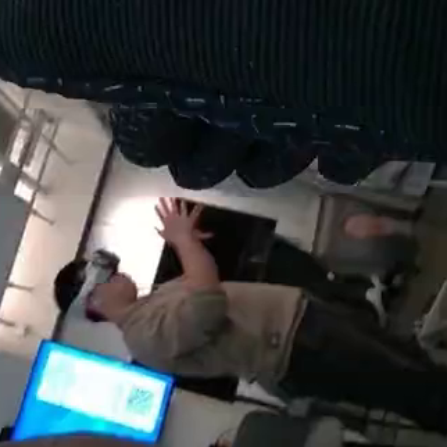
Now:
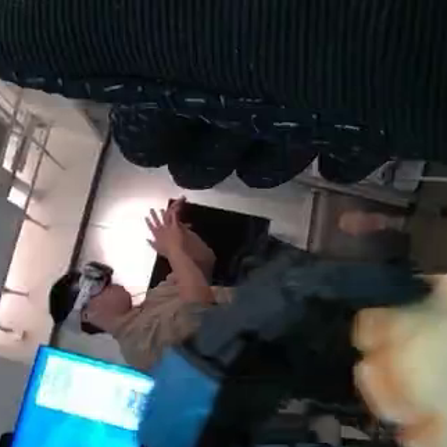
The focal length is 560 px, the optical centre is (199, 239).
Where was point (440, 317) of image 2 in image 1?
moved
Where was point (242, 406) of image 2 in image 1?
moved
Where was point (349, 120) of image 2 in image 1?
on the gripper
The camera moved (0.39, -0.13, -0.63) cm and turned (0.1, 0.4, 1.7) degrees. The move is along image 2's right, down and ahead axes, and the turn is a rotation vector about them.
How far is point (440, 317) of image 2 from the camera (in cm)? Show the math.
Same point in image 1: it moved, so can't triangulate
Depth by eye: about 17.2 cm
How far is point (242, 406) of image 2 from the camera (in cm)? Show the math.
Same point in image 1: it moved, so can't triangulate
Depth by eye: about 20.7 cm
